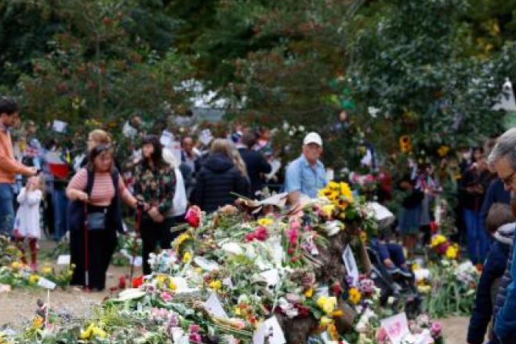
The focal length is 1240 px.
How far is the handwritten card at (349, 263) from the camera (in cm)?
943.4
